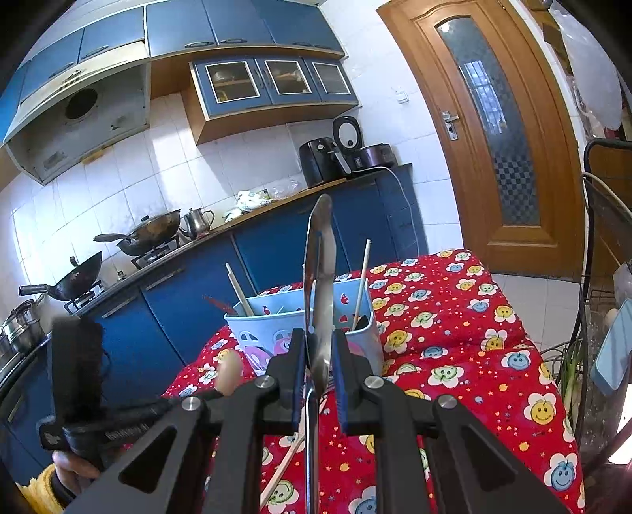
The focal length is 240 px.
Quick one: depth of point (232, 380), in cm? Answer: 19.9 cm
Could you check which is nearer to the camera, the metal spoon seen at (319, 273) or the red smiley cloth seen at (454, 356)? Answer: The metal spoon
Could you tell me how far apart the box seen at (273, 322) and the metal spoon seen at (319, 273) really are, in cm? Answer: 17.5 cm
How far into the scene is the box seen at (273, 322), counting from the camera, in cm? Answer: 27.4 cm
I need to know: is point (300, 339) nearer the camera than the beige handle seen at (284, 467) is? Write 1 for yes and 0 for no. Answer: 1
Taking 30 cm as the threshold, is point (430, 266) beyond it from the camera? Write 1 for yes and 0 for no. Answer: 1
